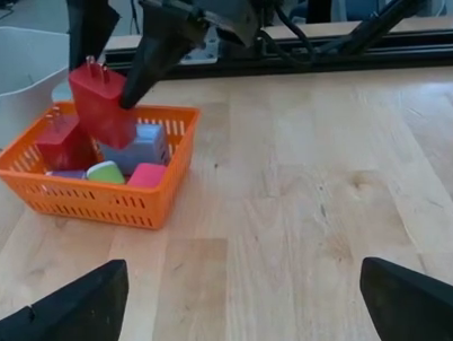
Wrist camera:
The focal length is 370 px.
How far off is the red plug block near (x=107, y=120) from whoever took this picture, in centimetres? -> About 28.8 centimetres.
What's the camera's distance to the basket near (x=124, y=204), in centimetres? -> About 28.1 centimetres.
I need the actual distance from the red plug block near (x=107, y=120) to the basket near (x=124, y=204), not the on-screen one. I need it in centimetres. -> About 6.9 centimetres.
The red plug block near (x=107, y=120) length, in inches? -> About 2.9 inches.
